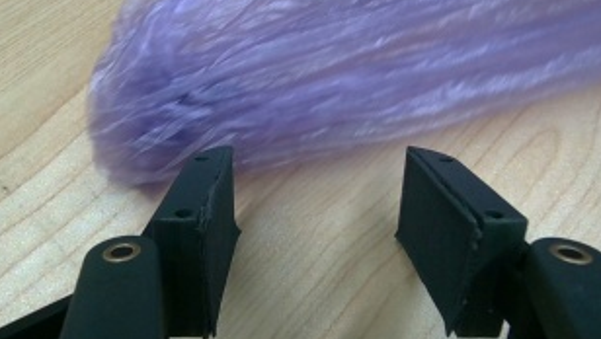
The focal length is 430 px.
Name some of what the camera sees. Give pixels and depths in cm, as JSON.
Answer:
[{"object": "bag", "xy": [379, 51], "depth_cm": 13.6}]

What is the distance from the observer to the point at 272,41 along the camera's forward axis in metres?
0.129

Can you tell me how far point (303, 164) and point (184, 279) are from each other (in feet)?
0.180

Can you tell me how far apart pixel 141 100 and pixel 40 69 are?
0.044 meters

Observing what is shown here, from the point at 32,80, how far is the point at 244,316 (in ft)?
0.328

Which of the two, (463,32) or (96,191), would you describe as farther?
(463,32)

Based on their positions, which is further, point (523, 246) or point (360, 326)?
point (360, 326)

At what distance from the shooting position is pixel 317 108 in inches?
4.59

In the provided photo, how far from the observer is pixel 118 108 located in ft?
0.378

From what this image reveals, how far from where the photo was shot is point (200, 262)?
0.072 metres

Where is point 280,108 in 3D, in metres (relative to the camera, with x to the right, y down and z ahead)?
(-0.006, -0.017, 0.116)

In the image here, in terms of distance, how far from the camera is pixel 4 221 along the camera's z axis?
0.108m

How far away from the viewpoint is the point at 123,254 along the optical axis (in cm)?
6.8

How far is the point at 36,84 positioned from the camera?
5.11 inches

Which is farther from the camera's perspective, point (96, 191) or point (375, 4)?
point (375, 4)

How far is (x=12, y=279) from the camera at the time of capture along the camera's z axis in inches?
3.98

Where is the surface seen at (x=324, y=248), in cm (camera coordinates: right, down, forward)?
(0.6, 2.0, 10.8)

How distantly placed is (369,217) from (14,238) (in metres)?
0.093
